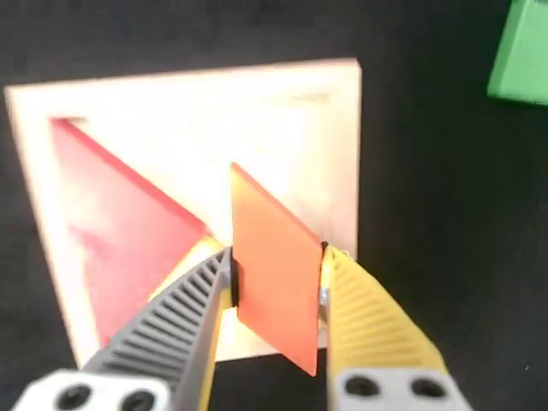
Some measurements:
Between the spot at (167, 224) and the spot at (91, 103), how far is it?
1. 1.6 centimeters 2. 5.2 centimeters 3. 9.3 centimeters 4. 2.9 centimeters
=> 2
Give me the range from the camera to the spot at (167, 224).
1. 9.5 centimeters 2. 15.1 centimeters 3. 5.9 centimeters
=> 2
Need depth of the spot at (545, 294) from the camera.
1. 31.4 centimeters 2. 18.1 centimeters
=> 2
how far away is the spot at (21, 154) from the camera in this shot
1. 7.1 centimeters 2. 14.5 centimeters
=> 2
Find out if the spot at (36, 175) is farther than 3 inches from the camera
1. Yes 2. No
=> 1
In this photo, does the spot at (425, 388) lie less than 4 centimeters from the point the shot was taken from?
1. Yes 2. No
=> 2
